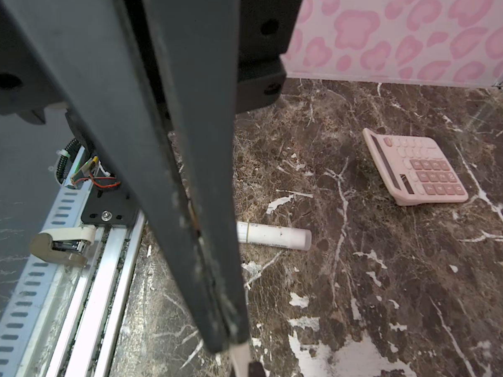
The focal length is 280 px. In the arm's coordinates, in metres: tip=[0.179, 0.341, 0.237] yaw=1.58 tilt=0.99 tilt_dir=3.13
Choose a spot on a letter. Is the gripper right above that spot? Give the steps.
Letter: at (238, 363)
Spot straight below the gripper: (235, 364)
Error right in the image ~ -0.002 m
Error up in the image ~ -0.002 m
Image right, in the arm's axes = (cos(yaw), sin(yaw)) = (cos(1.58), sin(1.58)) = (-0.009, 1.000)
Image up, in the arm's axes = (-sin(yaw), cos(yaw)) = (-1.000, -0.009)
Move = error right * image right + error up * image up = -0.002 * (-0.009, 1.000) + (-0.002) * (-1.000, -0.009) = (0.002, -0.002) m
Goal = tip + move = (0.179, 0.341) + (0.002, -0.002) = (0.181, 0.339) m
Distance to move = sqrt(0.002**2 + (-0.002)**2) = 0.003 m
Lined up (within 0.02 m)? 0.003 < 0.02, so yes
